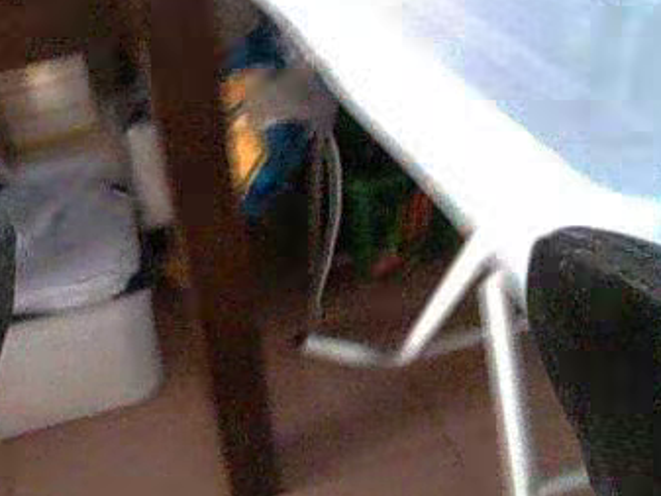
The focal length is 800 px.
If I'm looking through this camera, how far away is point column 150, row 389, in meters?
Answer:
Approx. 1.116 m
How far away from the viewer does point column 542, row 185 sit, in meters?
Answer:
Approx. 0.249 m
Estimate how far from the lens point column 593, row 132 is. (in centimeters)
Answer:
Approx. 26.2 cm
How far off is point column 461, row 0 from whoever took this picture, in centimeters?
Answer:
Approx. 35.5 cm
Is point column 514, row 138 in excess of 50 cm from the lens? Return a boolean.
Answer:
False
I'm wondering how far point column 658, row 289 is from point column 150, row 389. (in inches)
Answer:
Approx. 42.8 in
